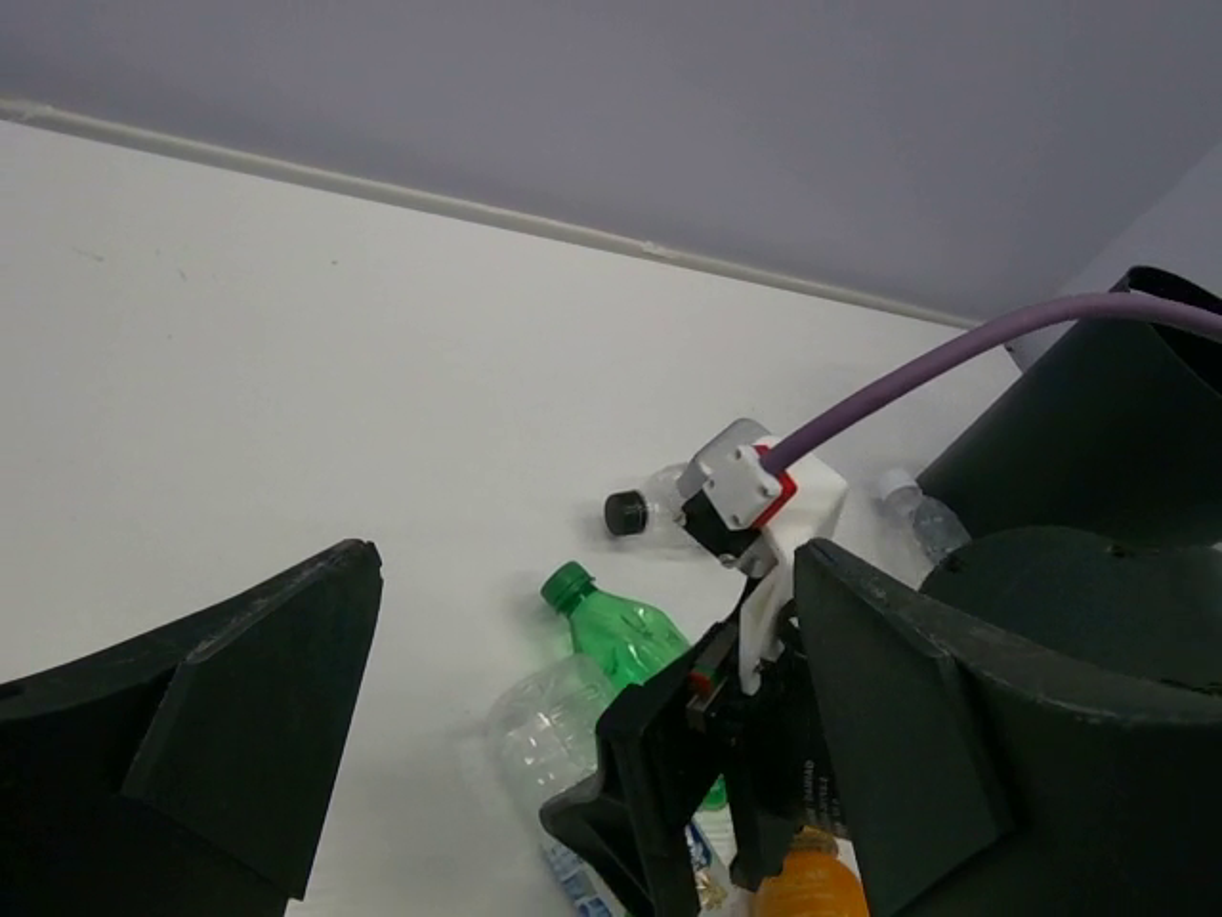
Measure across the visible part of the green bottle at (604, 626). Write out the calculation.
Physical size ≈ 4.2 cm
Edge pixels: (579, 652), (631, 600)
Apparent size = √((631 - 579)² + (652 - 600)²) = 74 px
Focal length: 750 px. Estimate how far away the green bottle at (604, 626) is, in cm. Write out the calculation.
Depth = focal length · physical size / apparent size = 750 · 4.2 / 74 = 42.6 cm
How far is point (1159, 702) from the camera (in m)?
0.065
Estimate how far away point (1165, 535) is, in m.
0.517
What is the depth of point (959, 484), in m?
0.614
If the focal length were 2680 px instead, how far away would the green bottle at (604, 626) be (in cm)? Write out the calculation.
Depth = focal length · physical size / apparent size = 2680 · 4.2 / 74 = 152.1 cm
